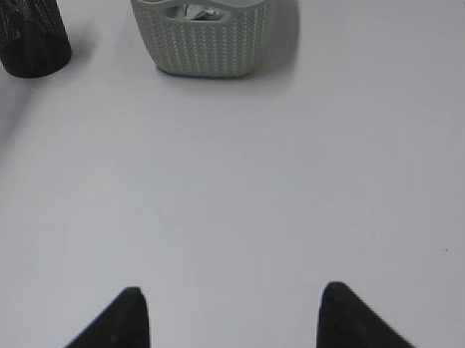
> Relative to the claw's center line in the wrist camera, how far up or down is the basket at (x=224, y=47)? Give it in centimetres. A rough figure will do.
up: 3 centimeters
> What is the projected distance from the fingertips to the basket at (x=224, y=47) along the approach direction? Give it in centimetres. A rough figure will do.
approx. 42 centimeters
